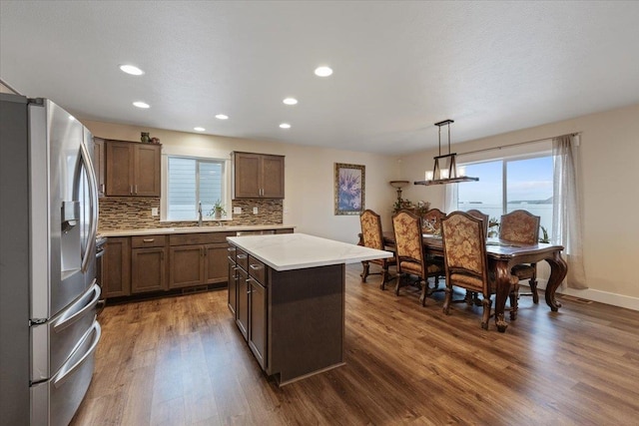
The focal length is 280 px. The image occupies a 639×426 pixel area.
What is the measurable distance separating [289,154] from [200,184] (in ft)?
5.72

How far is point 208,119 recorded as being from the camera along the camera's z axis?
12.6ft

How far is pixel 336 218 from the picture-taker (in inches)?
237

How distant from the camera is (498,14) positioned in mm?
1718

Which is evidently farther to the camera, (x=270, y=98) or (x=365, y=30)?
(x=270, y=98)

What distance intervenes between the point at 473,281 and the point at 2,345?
3.51 m

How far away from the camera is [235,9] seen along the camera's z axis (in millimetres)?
1688

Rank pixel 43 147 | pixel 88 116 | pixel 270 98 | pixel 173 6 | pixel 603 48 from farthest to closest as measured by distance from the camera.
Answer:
1. pixel 88 116
2. pixel 270 98
3. pixel 603 48
4. pixel 173 6
5. pixel 43 147

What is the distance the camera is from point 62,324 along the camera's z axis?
4.54 ft

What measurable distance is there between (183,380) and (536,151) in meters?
5.35

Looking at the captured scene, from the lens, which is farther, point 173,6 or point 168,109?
point 168,109

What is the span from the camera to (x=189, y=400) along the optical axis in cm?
177

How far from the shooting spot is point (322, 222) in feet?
19.2

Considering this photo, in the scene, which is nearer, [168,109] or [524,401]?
[524,401]

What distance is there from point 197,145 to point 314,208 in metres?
2.46

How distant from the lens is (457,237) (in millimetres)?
3029

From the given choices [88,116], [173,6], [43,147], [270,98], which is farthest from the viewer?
[88,116]

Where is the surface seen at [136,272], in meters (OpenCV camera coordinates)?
(-2.42, 0.79, 3.64)

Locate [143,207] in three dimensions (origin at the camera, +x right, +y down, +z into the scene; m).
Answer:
(-2.71, -0.09, 4.24)

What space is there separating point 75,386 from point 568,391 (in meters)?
3.07

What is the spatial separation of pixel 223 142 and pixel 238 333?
10.9ft

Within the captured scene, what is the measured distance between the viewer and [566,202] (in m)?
3.89

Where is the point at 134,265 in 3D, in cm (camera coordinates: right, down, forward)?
(-244, 70, 363)
